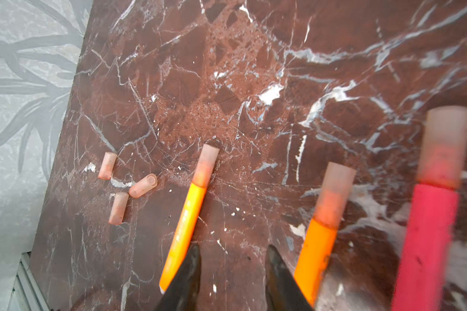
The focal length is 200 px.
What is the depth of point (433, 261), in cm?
9.0
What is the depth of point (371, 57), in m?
0.130
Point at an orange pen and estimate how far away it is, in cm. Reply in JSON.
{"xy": [311, 265], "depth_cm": 11.7}
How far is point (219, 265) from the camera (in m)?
0.168
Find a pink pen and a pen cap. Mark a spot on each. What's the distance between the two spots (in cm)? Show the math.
Pink pen: at (419, 283), depth: about 9.1 cm
Pen cap: at (449, 120), depth: about 9.6 cm
Gap across the image: about 7.3 cm
Depth gap = 9.6 - 9.1 = 0.5 cm
Distance = sqrt(gap across the image^2 + depth gap^2) = sqrt(7.3^2 + 0.5^2) = 7.3 cm
